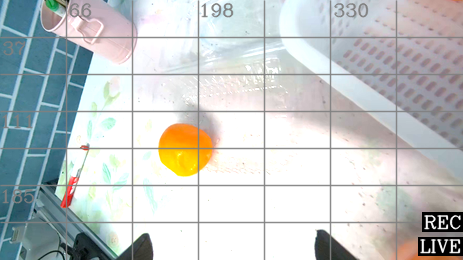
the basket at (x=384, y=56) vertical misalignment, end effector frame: up 7.4 cm
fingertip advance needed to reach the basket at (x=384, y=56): 16.8 cm
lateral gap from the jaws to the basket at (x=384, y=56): right 18.3 cm
